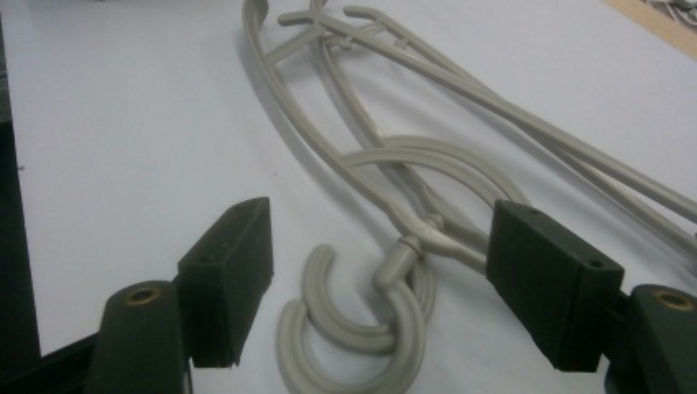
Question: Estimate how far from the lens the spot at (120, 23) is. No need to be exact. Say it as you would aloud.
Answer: twenty-eight centimetres

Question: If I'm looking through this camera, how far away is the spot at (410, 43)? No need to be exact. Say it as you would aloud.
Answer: twenty-nine centimetres

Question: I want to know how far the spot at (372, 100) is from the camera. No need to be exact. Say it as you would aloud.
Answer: twenty-five centimetres

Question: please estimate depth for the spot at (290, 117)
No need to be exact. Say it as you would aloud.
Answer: twenty-four centimetres

